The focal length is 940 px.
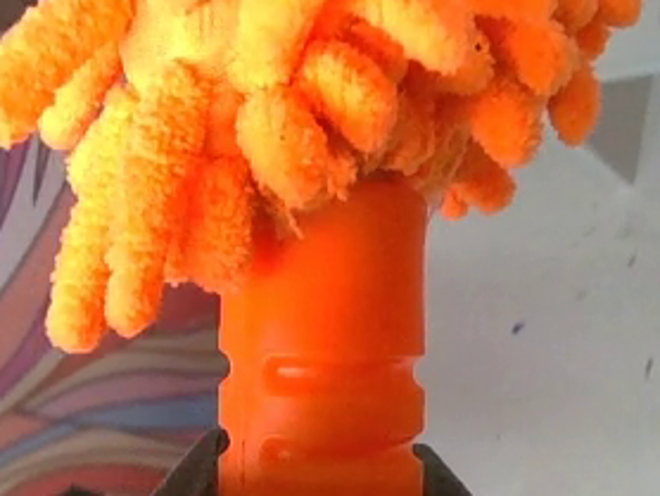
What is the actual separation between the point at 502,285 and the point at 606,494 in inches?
5.84

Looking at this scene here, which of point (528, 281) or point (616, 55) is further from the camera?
point (528, 281)

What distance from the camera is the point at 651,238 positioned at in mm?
521

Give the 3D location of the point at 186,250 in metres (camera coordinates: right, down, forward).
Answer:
(-0.015, 0.000, 0.098)

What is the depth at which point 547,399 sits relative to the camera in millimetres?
528

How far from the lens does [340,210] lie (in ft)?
0.337

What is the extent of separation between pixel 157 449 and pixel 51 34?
0.671 metres

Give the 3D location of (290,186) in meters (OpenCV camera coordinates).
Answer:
(-0.004, -0.006, 0.092)

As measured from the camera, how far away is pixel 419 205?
10.8cm

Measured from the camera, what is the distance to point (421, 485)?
0.367 feet

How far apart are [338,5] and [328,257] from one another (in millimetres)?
26

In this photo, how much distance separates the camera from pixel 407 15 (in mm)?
89

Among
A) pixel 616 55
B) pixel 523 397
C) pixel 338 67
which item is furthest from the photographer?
pixel 523 397

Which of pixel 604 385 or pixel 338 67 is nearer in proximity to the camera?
pixel 338 67

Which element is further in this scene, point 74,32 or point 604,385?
point 604,385

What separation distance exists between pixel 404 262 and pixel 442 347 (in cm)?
49.4

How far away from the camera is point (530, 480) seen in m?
0.516

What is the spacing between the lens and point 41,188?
67.5cm

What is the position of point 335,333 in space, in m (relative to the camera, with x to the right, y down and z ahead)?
(0.001, 0.010, 0.103)

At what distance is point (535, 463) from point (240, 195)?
45.7 centimetres

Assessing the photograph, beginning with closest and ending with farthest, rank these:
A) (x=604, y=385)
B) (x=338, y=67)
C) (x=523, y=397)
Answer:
1. (x=338, y=67)
2. (x=604, y=385)
3. (x=523, y=397)

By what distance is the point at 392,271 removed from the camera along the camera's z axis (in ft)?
0.347
